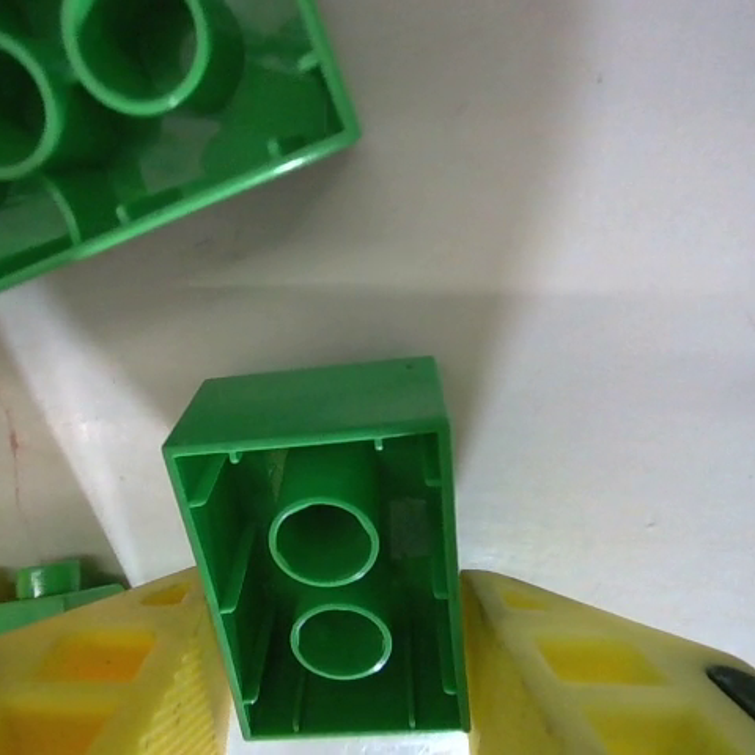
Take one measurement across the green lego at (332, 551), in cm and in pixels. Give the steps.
True size ≈ 3.1 cm
Edges: (197, 562), (455, 542)
Apparent size = √((455 - 197)² + (562 - 542)²) = 259 px
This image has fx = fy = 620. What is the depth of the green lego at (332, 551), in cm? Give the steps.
Depth = focal length · true size / apparent size = 620 · 3.1 / 259 = 7.4 cm
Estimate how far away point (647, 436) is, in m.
0.09
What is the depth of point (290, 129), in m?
0.07
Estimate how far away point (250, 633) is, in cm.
8.7
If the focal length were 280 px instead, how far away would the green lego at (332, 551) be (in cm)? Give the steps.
Depth = focal length · true size / apparent size = 280 · 3.1 / 259 = 3.4 cm
